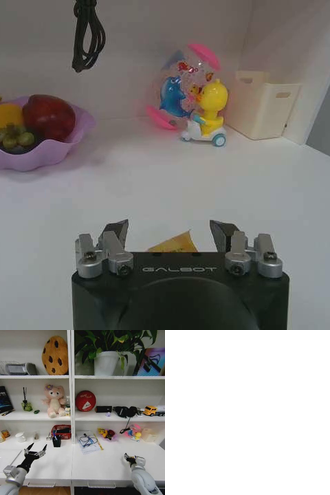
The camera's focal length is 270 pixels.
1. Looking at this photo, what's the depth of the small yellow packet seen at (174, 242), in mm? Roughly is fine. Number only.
228
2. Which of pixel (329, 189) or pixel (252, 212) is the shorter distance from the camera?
pixel (252, 212)
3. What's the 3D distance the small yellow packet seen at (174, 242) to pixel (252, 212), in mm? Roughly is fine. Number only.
178
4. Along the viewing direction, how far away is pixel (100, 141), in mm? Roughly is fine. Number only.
500
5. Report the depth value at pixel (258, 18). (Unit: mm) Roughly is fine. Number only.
634
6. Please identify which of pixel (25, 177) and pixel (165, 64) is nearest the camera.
pixel (25, 177)
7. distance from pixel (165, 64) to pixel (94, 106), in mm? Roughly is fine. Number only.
175
